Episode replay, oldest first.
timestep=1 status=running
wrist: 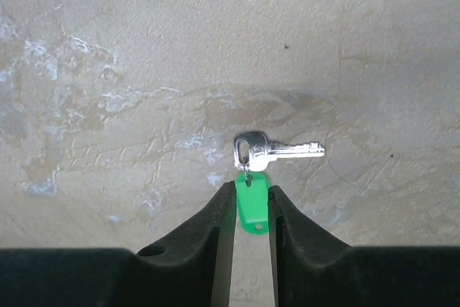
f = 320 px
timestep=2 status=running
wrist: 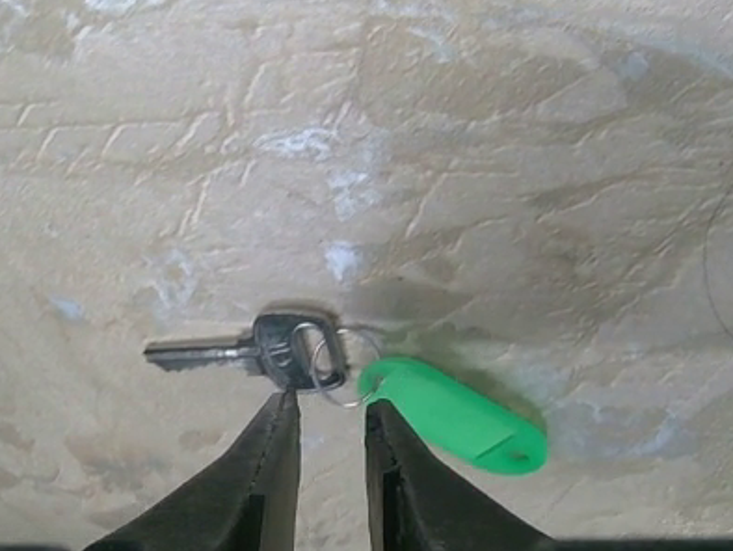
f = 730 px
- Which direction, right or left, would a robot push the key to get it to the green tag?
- Right
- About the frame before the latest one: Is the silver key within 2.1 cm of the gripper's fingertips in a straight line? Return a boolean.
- False
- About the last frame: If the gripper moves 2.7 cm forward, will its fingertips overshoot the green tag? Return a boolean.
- True
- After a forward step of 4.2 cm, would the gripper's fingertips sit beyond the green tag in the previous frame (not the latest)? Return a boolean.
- True
